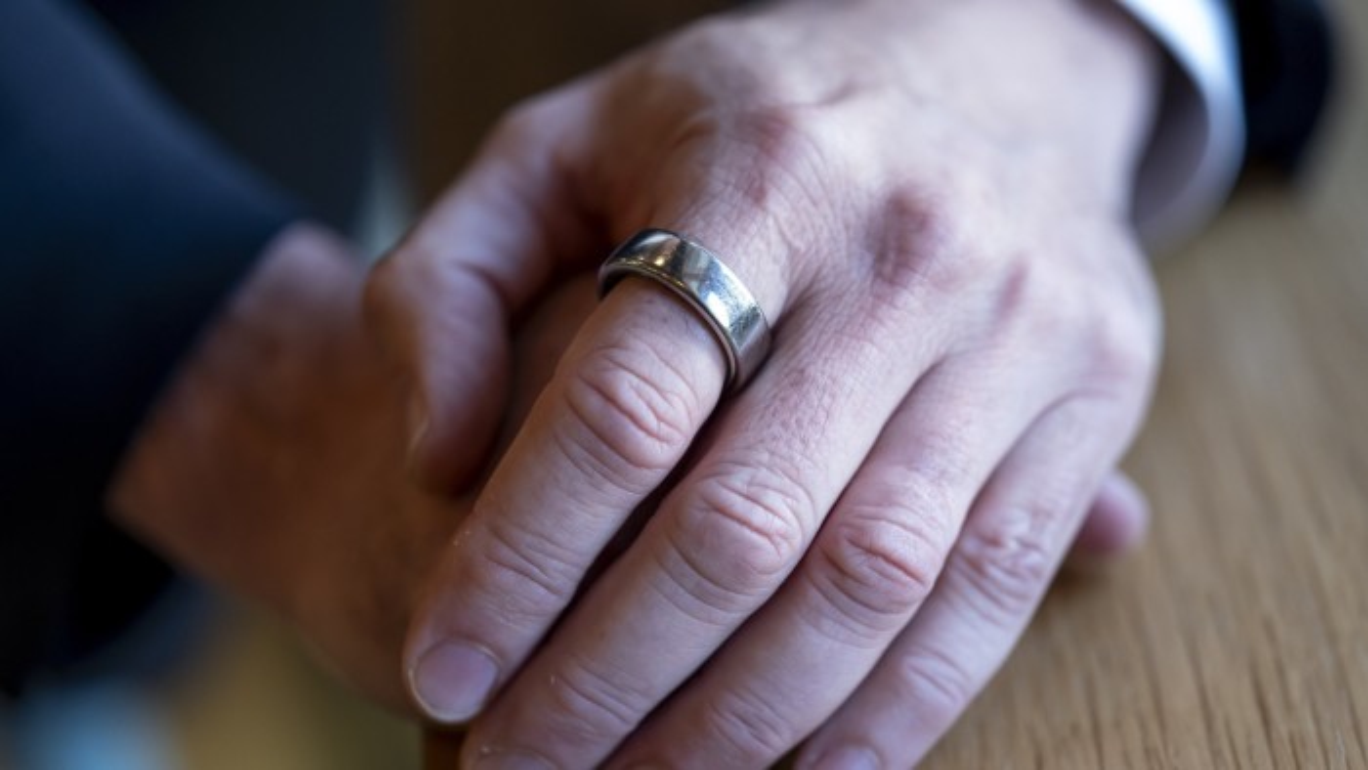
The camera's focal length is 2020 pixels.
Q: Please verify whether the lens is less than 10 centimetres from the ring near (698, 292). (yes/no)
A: No.
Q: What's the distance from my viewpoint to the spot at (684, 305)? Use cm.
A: 25.8 centimetres.
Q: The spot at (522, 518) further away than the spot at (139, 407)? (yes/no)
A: No.
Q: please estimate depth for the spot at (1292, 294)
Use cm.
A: 34.5 centimetres.
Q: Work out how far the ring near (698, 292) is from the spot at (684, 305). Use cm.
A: 0.3 centimetres.
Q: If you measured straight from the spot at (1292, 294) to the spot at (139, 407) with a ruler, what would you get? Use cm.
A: 19.5 centimetres.
